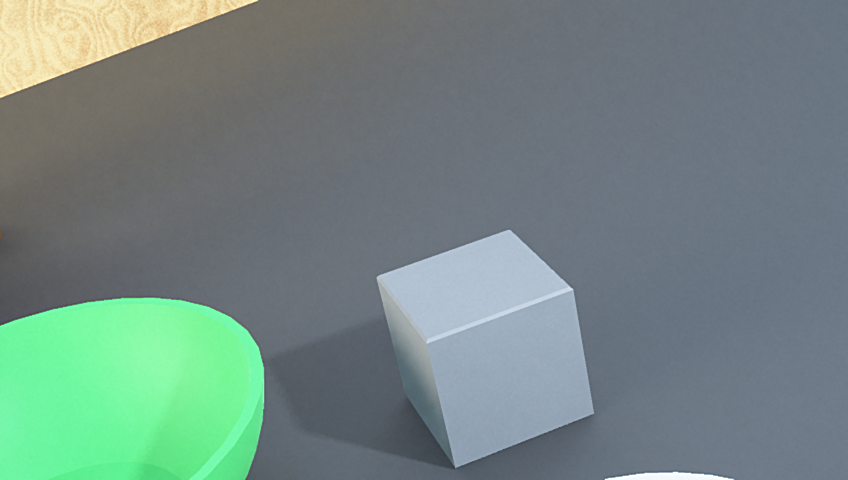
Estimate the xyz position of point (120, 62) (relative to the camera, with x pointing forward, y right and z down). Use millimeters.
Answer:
(689, -160, -93)

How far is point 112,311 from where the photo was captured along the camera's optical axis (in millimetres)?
361

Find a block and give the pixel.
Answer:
(487,346)

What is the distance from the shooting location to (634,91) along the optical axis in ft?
1.707

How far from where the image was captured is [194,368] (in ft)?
1.154

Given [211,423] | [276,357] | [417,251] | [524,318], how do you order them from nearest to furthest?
[524,318]
[211,423]
[276,357]
[417,251]

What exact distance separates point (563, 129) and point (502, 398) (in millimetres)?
196

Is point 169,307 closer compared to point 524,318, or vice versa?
point 524,318

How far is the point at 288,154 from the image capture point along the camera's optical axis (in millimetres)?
533

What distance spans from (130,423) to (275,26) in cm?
37.0

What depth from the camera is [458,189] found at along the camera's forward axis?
1.553ft

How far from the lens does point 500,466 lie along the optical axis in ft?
1.077

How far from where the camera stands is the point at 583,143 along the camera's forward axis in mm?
487

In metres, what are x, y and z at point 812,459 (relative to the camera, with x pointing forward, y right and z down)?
(0.308, 0.091, 0.052)

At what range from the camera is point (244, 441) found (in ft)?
0.969

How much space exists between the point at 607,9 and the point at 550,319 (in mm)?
321

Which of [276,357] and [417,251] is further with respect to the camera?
[417,251]

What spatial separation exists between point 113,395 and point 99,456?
17 mm
